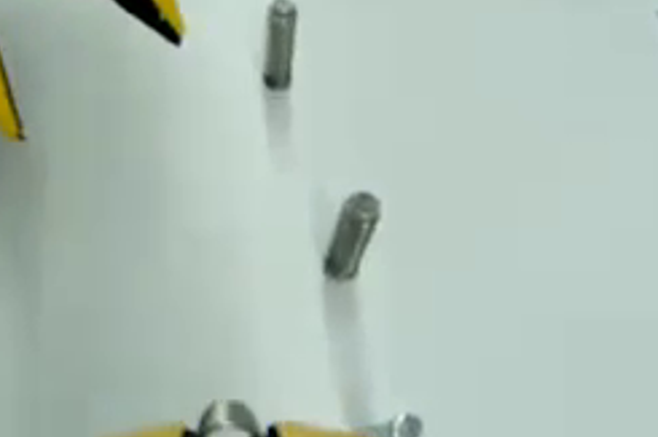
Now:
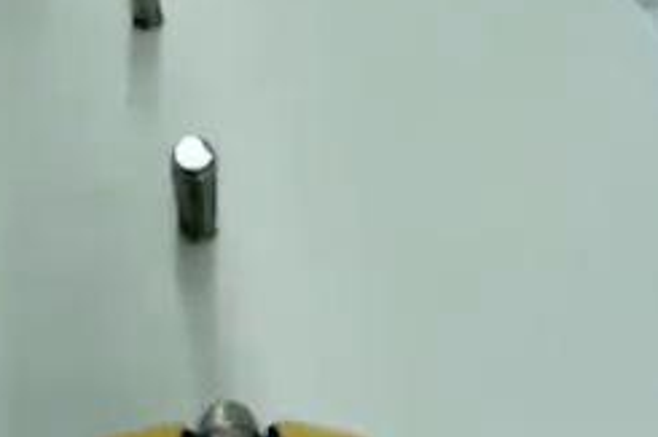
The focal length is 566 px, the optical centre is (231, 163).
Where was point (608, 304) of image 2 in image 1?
out of view
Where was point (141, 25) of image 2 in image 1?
[270, 84]
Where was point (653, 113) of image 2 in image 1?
out of view
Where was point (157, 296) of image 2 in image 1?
[301, 330]
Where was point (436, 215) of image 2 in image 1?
[529, 259]
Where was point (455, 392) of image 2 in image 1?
[548, 409]
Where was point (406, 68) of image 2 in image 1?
[499, 129]
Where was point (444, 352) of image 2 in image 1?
[539, 375]
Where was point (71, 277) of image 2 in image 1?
[222, 314]
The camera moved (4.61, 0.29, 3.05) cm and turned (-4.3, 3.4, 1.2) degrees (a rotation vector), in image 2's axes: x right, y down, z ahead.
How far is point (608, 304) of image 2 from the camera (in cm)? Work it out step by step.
Match in image 1: out of view, so can't triangulate
Depth ≈ 21.1 cm
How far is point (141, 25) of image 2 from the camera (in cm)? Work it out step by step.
Match in image 1: (270, 84)
Lens distortion: small
With the camera's turn undone = (270, 84) rotated by (4.3, -3.4, -1.2) degrees = (235, 40)
Shift in x = 235 - 141 = 94 px
Pixels from centre = 235 - 231 = 4 px
Depth = (focal length * move right - pixels from centre * move ahead) / shift = (566 * 4.61 - 4 * 3.05) / 94 = (2609.26 - 12.2) / 94 = 2597.06 / 94 = 27.6 cm
